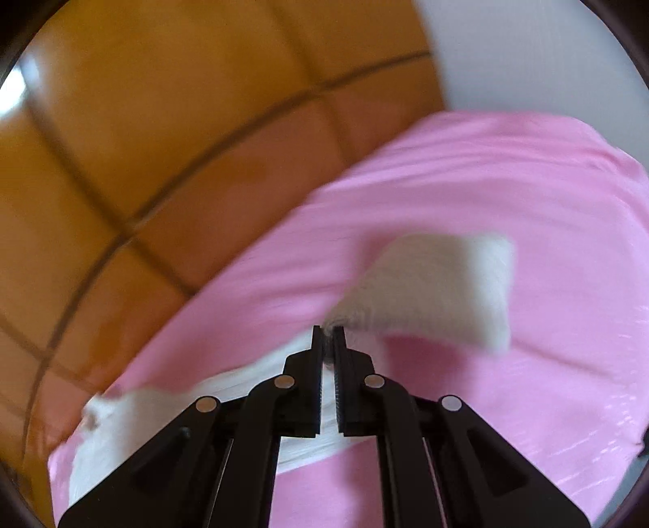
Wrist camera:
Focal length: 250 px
distance camera the spot at pixel x=265, y=187
Report lengths in mm.

Approx. 356 mm

distance camera the spot at pixel x=125, y=165
Report lengths in mm.

Approx. 223 mm

distance camera the spot at pixel x=485, y=225
Report lengths in mm.

Approx. 214 mm

distance camera the spot at pixel x=225, y=191
Report lengths in mm.

Approx. 327 mm

distance camera the spot at pixel x=192, y=238
Report lengths in mm.

Approx. 332 mm

distance camera the spot at pixel x=540, y=292
Report lengths in mm.

Approx. 145 mm

